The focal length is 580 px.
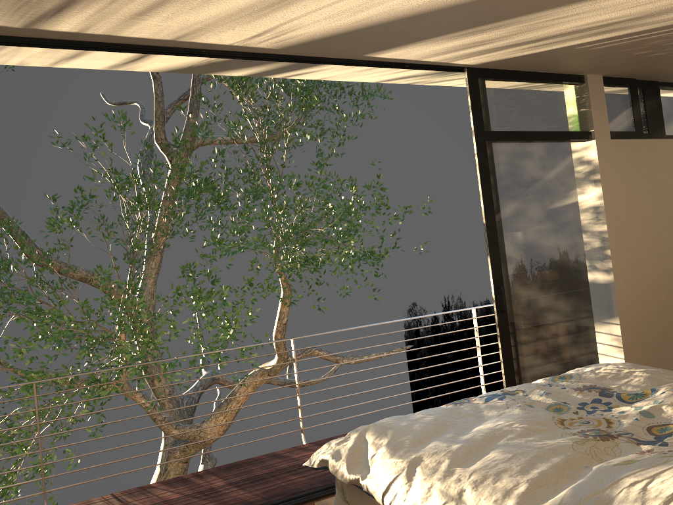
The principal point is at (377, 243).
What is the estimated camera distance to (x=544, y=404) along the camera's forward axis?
2.38 meters

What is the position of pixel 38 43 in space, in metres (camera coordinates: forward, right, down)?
(2.81, -1.64, -0.97)

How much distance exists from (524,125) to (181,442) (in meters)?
9.38

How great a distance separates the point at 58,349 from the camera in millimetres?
5378

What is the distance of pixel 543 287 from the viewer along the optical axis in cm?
404

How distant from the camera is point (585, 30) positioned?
3.05 meters

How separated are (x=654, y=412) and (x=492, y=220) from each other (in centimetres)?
196

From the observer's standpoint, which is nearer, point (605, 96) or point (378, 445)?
point (378, 445)

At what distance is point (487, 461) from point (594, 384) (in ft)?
3.55

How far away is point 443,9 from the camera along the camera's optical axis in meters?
2.57

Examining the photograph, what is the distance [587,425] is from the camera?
2.09m

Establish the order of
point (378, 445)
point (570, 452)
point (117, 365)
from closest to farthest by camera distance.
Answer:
point (570, 452) < point (378, 445) < point (117, 365)

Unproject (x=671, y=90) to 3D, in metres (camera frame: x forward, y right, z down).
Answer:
(4.93, 2.50, -1.30)

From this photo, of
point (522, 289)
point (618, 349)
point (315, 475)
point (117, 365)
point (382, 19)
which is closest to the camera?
point (382, 19)

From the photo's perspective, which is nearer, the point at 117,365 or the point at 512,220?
the point at 512,220

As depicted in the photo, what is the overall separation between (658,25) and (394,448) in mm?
2509

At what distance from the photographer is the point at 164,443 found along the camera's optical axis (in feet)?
36.3

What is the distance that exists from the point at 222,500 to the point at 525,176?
2815mm

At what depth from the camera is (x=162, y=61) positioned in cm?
340

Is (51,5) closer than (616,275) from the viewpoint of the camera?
Yes

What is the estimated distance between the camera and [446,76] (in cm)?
426

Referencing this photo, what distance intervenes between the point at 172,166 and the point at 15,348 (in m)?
2.61

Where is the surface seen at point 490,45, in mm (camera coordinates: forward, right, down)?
(3283, 643, -1123)
